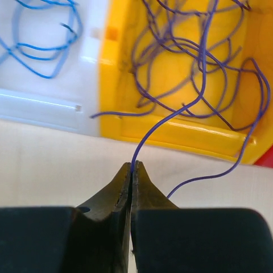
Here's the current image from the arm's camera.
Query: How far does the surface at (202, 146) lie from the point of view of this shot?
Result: 17 centimeters
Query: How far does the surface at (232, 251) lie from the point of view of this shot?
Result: 3 centimeters
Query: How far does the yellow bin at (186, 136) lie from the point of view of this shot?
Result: 16 centimeters
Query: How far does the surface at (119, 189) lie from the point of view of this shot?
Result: 10 centimeters
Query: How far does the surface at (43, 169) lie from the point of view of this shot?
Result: 20 centimeters
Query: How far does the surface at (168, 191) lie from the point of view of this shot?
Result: 20 centimeters
